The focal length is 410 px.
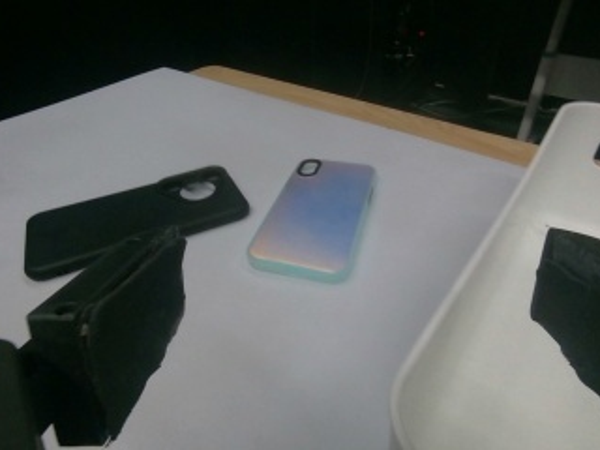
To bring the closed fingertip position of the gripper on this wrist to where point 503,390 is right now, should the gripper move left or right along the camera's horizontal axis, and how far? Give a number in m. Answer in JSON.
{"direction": "right", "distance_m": 0.093}

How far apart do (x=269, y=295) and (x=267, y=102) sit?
1.088ft

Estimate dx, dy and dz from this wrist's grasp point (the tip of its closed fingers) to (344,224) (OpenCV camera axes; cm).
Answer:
(2.0, -0.7, 19.7)

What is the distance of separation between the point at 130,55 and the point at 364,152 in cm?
113.3

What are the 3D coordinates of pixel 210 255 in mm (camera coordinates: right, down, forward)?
(-65, 23, 301)

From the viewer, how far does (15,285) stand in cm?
28.5

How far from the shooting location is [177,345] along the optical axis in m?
0.241

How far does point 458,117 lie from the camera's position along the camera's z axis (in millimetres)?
1896

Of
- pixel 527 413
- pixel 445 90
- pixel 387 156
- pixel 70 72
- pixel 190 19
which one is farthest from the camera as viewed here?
pixel 445 90

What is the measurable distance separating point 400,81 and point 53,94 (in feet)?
4.479

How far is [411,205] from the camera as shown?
34.1 centimetres

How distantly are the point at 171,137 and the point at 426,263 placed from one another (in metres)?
0.312

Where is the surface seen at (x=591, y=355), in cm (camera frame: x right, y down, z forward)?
(5.3, 2.4, 7.1)

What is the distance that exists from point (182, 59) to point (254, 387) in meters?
1.442

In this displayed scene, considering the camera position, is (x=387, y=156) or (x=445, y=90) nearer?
(x=387, y=156)

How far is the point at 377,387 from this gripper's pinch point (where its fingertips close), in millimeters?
133

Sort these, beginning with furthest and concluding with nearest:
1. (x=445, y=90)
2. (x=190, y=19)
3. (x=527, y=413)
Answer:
(x=445, y=90) > (x=190, y=19) > (x=527, y=413)

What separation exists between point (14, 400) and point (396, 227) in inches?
11.39

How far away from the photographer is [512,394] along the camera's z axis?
206mm

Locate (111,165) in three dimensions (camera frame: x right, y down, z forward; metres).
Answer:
(-0.186, -0.059, 0.410)

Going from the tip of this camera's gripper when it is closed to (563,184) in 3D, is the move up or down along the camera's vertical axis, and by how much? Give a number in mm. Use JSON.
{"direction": "up", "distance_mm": 35}

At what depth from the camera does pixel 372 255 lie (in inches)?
11.56

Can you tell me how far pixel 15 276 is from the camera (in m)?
0.292

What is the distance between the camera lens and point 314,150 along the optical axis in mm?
422

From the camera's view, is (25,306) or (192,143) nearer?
(25,306)

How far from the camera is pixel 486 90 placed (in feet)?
5.169
